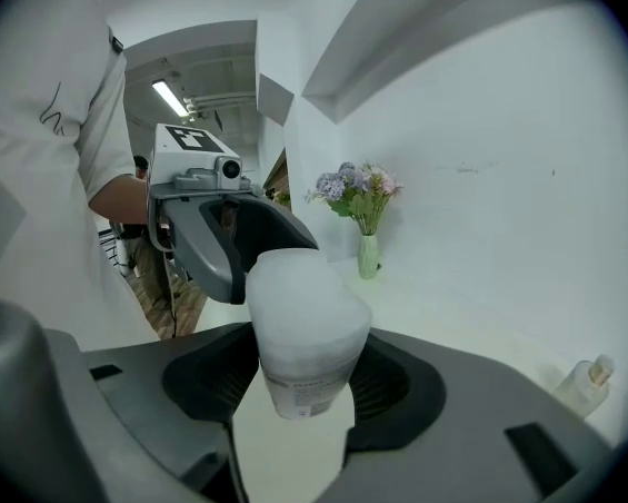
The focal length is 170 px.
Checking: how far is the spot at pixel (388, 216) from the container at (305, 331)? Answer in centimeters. approximately 55.5 cm
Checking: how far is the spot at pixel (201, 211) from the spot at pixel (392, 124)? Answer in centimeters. approximately 57.0 cm
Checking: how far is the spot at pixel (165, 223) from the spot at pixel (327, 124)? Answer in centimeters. approximately 84.0 cm
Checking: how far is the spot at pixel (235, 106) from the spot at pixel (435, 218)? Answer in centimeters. approximately 375.3 cm
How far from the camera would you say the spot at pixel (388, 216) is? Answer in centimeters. approximately 53.5 cm
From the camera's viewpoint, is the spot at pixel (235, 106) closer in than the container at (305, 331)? no
